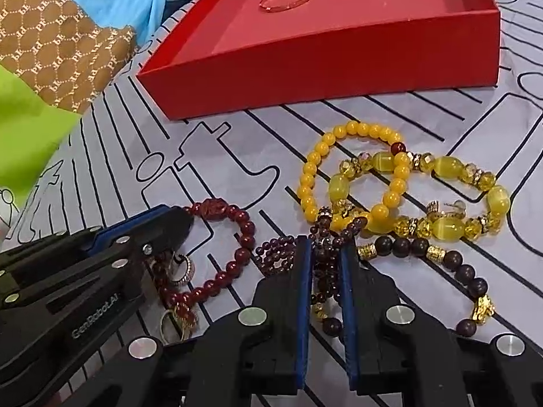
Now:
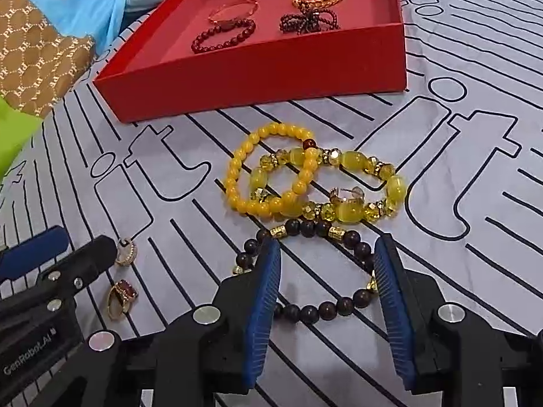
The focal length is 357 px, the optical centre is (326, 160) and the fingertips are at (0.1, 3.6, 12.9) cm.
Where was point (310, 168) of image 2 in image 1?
[402, 177]
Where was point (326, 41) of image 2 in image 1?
[408, 28]
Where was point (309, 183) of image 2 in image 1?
[401, 194]
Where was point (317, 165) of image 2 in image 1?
[408, 173]
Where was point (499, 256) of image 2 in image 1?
out of view
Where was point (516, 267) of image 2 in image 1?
out of view
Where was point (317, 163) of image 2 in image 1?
[408, 171]
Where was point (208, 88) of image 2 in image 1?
[269, 81]
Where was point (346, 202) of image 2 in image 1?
[445, 218]
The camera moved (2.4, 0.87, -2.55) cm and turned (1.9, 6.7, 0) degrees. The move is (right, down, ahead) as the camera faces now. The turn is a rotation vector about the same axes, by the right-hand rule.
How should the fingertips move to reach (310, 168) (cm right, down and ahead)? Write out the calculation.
Same point in image 1: (402, 177)
Lens distortion: small
With the camera's turn undone = (402, 177) rotated by (-1.9, -6.7, 0) degrees = (359, 188)
Shift in x = 359 − 310 = 49 px
Pixels from centre = 359 − 326 = 33 px
Depth = (focal length × move right − pixels from centre × move ahead) / shift = (357 × 2.4 − 33 × (-2.55)) / 49 = (856.8 − (-84.15)) / 49 = 940.95 / 49 = 19.2 cm
Right of the camera = (x − centre x) × depth / focal length = (310 − 326) × 19.2 / 357 = -0.9 cm
Down from the camera = (y − centre y) × depth / focal length = (168 − 160) × 19.2 / 357 = 0.4 cm
Offset = (right, down, depth) − fingertips = (-0.9, 0.4, 19.2) − (0.1, 3.6, 12.9) = (-1.0, -3.2, 6.3) cm
Between the fingers? no
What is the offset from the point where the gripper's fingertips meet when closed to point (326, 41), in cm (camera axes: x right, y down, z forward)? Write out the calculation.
Same point in image 1: (408, 28)
Lens distortion: too large to triangulate
Estimated depth ≈ 20.2 cm
Right of the camera ≈ 0.0 cm
Down from the camera ≈ -7.0 cm
Offset = (right, down, depth) − fingertips = (0.0, -7.0, 20.2) − (0.1, 3.6, 12.9) = (-0.1, -10.6, 7.3) cm
Between the fingers? no
